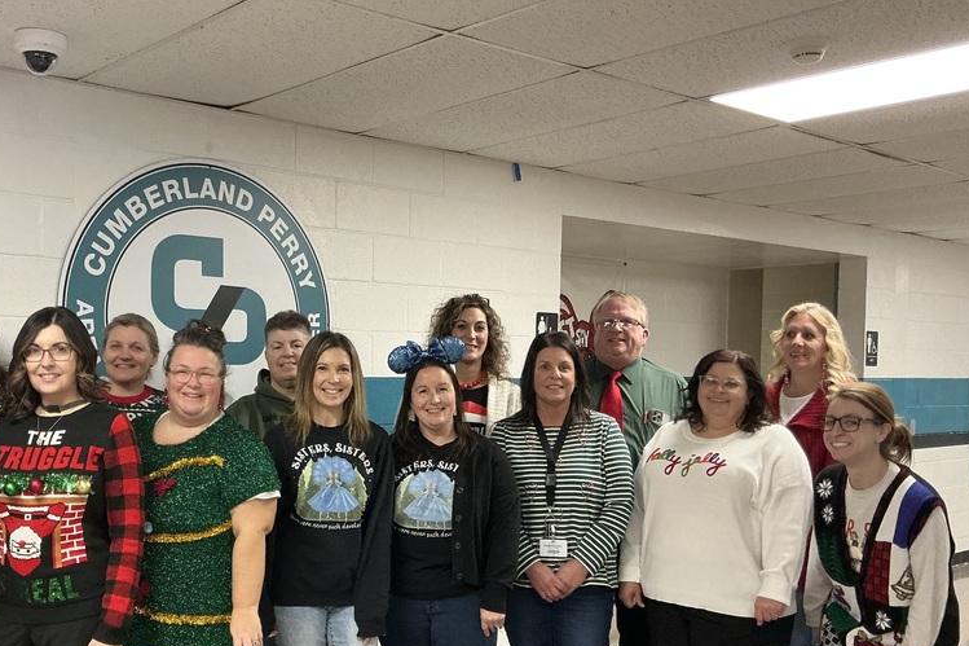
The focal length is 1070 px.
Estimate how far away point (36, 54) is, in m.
3.143
